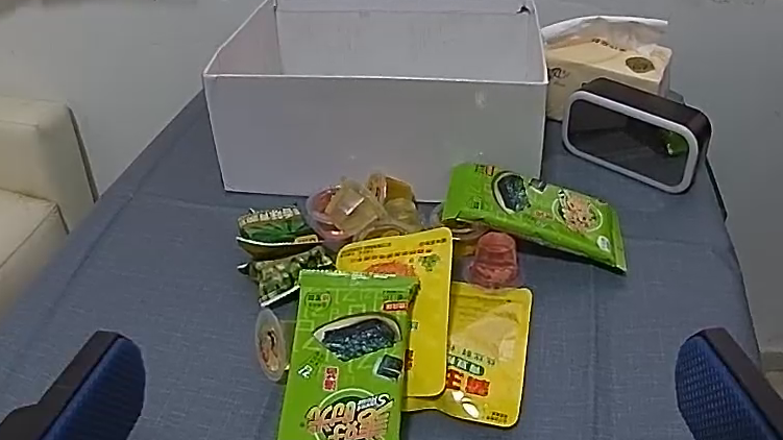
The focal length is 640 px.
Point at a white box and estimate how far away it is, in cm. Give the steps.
Pixel: (325, 88)
Edges: (205, 98), (544, 98)
Apparent size = 544 - 205 = 339 px
Physical size ≈ 28.2 cm
Depth = focal length · physical size / apparent size = 640 · 28.2 / 339 = 53.2 cm
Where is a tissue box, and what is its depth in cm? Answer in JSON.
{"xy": [581, 59], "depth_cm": 63.1}
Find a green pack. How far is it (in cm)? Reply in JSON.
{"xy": [343, 398], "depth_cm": 35.9}
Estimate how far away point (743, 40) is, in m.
0.759
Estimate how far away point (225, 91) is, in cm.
52.4
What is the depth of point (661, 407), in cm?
36.9
